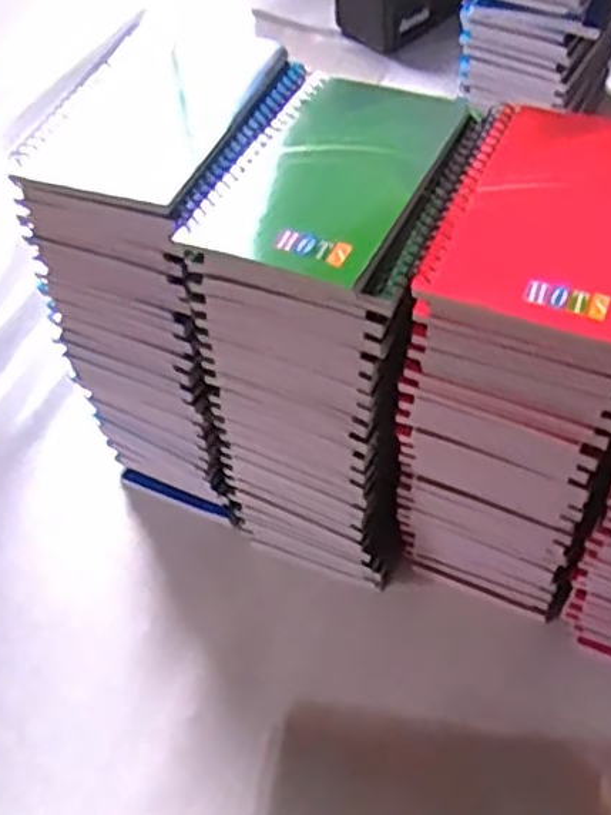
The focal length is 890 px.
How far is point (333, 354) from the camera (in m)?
0.42
